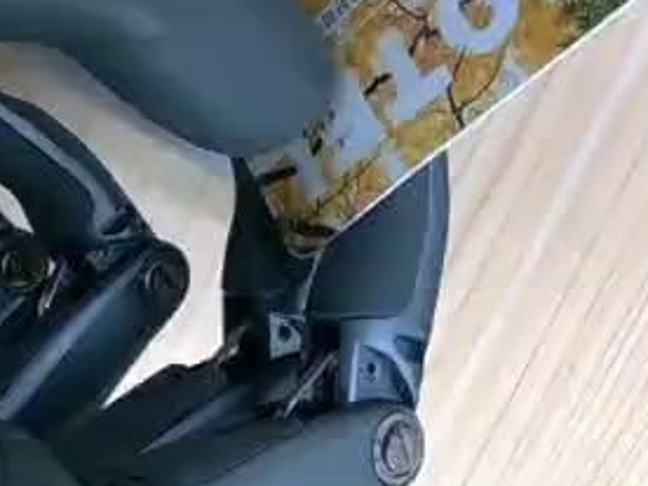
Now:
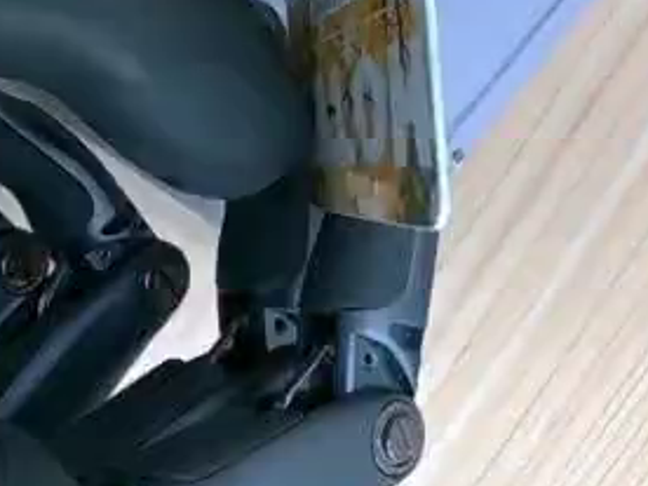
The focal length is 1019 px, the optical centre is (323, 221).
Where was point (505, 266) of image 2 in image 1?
[498, 214]
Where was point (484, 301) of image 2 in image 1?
[480, 249]
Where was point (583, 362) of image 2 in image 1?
[581, 306]
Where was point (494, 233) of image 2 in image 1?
[485, 180]
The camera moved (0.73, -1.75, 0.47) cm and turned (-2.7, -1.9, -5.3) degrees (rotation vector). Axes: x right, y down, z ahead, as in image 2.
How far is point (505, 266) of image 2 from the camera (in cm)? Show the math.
Match in image 1: (498, 214)
Lens distortion: small
With the camera's turn undone = (498, 214) rotated by (2.7, 1.9, 5.3) degrees = (535, 184)
Disparity in y = 184 − 266 = -82 px
Pixels from centre = 184 − 221 = -37 px
Depth = (focal length × move down − pixels from centre × move ahead) / disparity = (1019 × (-1.75) − (-37) × 0.47) / (-82) = (-1783.25 − (-17.39)) / (-82) = -1765.86 / (-82) = 21.5 cm
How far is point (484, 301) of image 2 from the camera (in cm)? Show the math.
Match in image 1: (480, 249)
Lens distortion: small
With the camera's turn undone = (480, 249) rotated by (2.7, 1.9, 5.3) degrees = (514, 217)
Disparity in y = 217 − 301 = -84 px
Pixels from centre = 217 − 221 = -4 px
Depth = (focal length × move down − pixels from centre × move ahead) / disparity = (1019 × (-1.75) − (-4) × 0.47) / (-84) = (-1783.25 − (-1.88)) / (-84) = -1781.37 / (-84) = 21.2 cm
